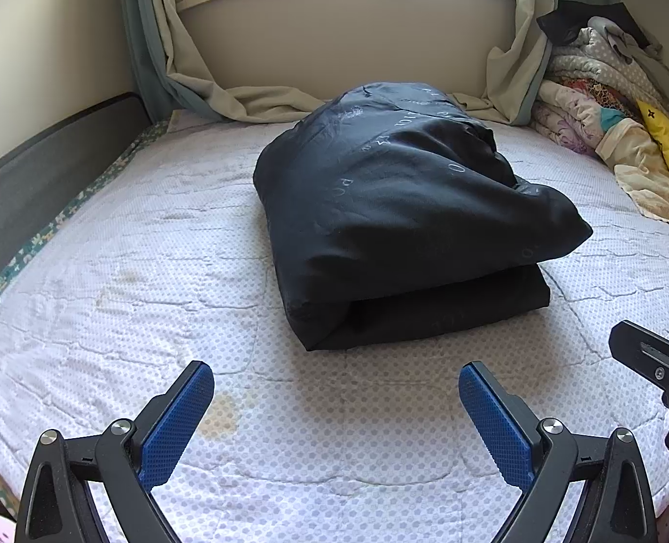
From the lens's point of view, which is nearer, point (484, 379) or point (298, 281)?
point (484, 379)

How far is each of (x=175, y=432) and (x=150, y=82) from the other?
4.000ft

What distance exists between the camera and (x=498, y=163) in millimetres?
210

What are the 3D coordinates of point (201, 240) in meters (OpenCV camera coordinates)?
(-0.171, -0.040, 0.358)

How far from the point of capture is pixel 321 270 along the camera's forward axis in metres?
0.17

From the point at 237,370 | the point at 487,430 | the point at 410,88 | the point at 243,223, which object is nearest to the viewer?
the point at 487,430

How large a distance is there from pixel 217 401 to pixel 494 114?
104.3 cm

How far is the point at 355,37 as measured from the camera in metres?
0.77

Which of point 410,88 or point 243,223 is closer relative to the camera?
point 410,88

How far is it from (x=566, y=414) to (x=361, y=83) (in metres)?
1.06

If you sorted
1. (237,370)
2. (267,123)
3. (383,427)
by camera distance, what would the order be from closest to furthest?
1. (383,427)
2. (237,370)
3. (267,123)

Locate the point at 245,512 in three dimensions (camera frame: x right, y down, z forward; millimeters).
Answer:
(-54, 144, 130)

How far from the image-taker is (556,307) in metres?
0.23

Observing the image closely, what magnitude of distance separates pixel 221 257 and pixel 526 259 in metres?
0.30

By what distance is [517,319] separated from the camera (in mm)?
228

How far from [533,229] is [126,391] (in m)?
0.33

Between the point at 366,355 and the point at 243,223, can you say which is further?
the point at 243,223

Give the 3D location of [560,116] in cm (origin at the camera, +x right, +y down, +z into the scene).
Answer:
(66.8, -46.4, 60.4)

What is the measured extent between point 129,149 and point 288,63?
61.8cm

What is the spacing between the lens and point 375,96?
0.961 feet

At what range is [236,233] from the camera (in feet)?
1.20

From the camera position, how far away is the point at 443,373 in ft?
0.66

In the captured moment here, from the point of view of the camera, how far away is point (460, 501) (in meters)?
0.13
